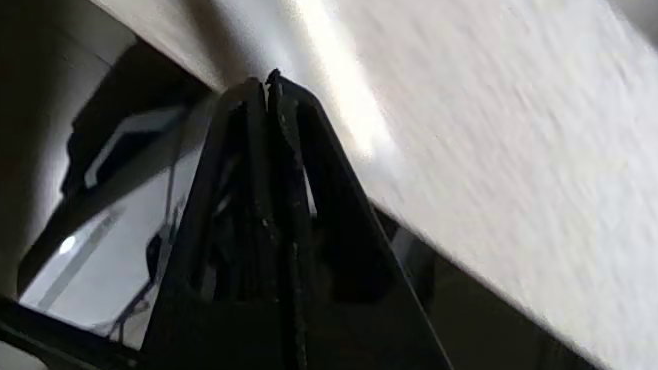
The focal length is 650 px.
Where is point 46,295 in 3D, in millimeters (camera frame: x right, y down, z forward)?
(-462, 183, 1020)

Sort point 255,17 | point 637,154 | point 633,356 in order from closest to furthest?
point 255,17
point 637,154
point 633,356

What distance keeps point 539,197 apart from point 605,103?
0.04 meters

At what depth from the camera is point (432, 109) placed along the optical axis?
0.23m

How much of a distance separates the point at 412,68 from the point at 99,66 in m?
0.99

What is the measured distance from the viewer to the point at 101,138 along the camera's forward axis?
1.15m

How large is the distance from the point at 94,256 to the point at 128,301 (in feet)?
0.37

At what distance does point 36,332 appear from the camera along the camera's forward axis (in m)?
0.29

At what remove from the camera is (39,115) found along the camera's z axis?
3.669ft

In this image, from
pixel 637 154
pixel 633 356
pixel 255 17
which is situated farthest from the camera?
pixel 633 356

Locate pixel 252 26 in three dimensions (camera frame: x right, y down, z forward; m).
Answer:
(-0.024, -0.050, 0.199)

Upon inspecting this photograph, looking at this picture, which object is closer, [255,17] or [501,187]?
[255,17]

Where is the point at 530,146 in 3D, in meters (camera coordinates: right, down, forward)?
(0.069, -0.014, 0.240)

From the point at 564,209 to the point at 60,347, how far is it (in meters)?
0.22

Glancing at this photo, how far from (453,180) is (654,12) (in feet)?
0.27

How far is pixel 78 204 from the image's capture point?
0.99 metres

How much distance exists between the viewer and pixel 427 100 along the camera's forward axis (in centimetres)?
22.6

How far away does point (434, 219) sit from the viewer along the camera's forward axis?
251mm

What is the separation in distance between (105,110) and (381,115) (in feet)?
3.29

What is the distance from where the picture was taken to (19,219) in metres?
1.21

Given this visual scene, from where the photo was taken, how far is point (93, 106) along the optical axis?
1.12 meters

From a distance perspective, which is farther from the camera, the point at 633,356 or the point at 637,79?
the point at 633,356

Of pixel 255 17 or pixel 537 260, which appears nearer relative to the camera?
pixel 255 17
